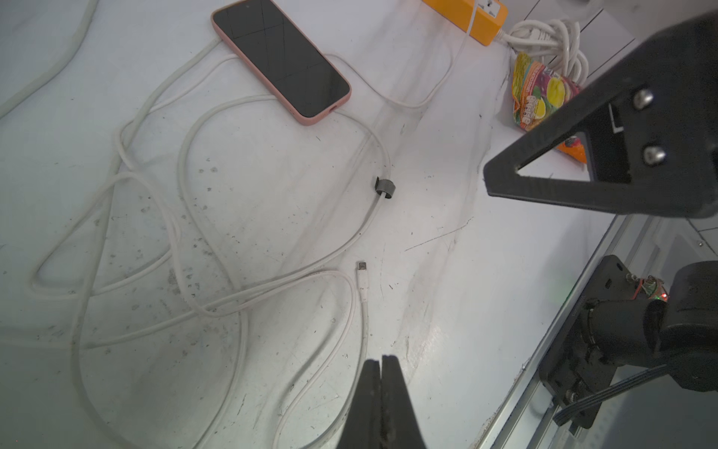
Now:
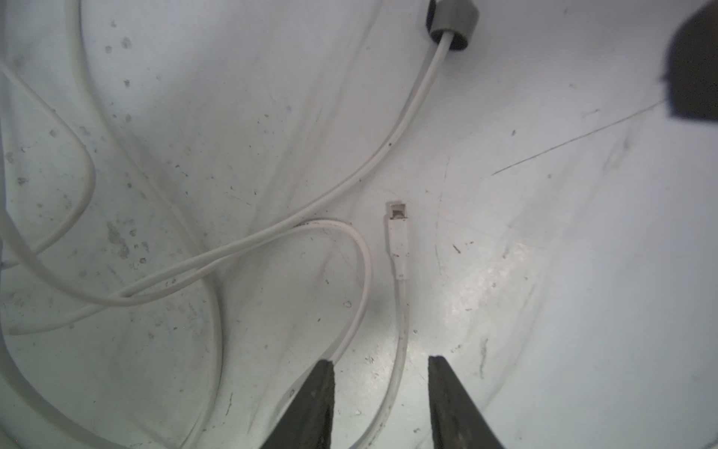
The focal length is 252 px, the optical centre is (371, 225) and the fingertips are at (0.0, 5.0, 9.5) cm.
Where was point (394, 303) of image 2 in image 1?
[360, 317]
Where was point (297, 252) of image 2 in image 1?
[304, 289]
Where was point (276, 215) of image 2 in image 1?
[294, 267]
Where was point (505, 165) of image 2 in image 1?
[409, 247]
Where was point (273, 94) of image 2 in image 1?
[299, 205]
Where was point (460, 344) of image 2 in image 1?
[395, 340]
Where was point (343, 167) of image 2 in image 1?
[335, 243]
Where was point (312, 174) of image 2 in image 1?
[317, 246]
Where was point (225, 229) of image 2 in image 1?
[259, 275]
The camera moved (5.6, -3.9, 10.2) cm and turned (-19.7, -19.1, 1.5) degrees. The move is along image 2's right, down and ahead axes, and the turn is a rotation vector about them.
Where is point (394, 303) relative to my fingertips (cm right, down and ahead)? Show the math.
Same point in image 1: (360, 317)
Lens distortion: small, but non-square pixels can throw off triangulation
Depth ≈ 12.6 cm
Right of the camera ≈ 1.1 cm
Down from the camera ≈ 3.7 cm
From the fingertips = (right, down, depth) − fingertips = (1.1, 3.7, 12.6) − (0.0, 5.0, 9.5) = (1.1, -1.3, 3.1) cm
Would closing now pinch that exact spot? no
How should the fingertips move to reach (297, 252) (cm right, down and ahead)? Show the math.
Same point in image 1: (304, 289)
Lens distortion: small
Without the rotation = (304, 289) rotated by (19.7, 19.1, -1.5) degrees = (391, 200)
Shift in x = 391 − 297 = 94 px
Pixels from centre = 391 − 371 = 20 px
Depth = (focal length × move right − pixels from centre × move ahead) ÷ shift = (252 × 5.6 − 20 × 10.2) ÷ 94 = (1411.2 − 204) ÷ 94 = 1207.2 ÷ 94 = 12.8 cm
Right of the camera = (x − centre x) × depth ÷ focal length = (297 − 371) × 12.8 ÷ 252 = -3.8 cm
Down from the camera = (y − centre y) × depth ÷ focal length = (252 − 225) × 12.8 ÷ 252 = 1.4 cm
From the fingertips = (right, down, depth) − fingertips = (-3.8, 1.4, 12.8) − (0.0, 5.0, 9.5) = (-3.8, -3.6, 3.3) cm
Would closing now pinch that exact spot? no
